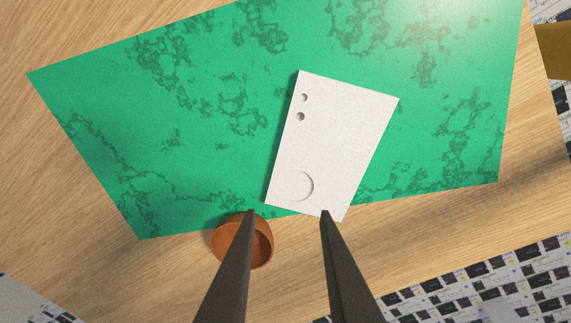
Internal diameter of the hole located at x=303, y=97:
0.009 m
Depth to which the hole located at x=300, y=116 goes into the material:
0.011 m
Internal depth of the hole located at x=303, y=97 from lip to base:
0.006 m
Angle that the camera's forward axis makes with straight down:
26°
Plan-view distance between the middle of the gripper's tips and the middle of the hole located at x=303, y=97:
0.040 m
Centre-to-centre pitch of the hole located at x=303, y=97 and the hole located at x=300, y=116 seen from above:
0.022 m
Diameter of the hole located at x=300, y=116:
0.011 m
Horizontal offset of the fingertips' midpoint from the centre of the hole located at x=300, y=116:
0.017 m
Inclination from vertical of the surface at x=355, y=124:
90°
